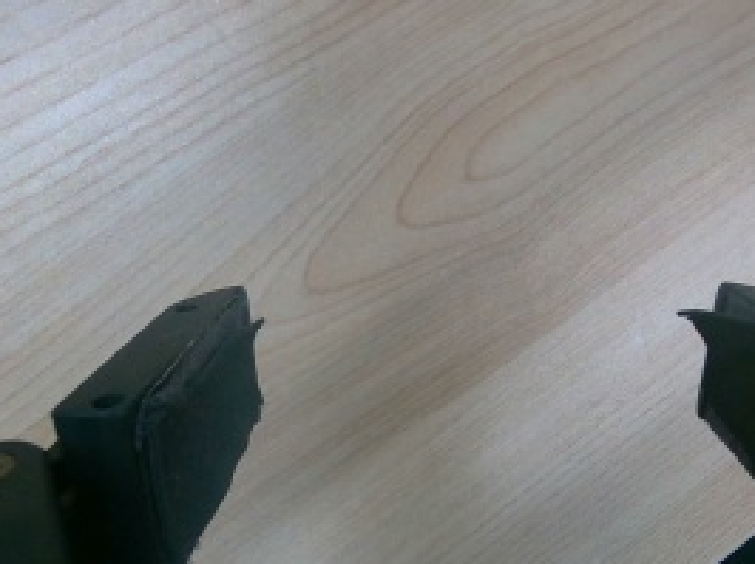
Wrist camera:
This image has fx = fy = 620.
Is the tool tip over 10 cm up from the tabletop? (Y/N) N
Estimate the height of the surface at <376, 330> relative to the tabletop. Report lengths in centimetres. 0.0
